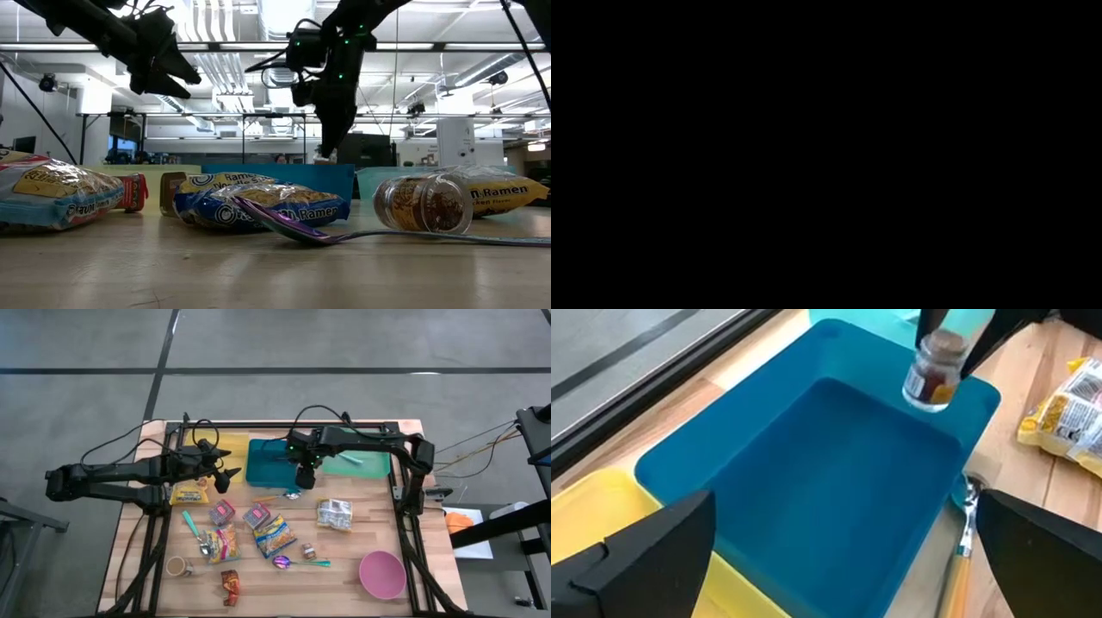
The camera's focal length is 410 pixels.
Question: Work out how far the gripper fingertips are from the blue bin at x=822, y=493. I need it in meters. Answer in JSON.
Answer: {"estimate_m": 0.244}

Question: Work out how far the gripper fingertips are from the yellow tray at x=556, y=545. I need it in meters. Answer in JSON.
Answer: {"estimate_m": 0.241}

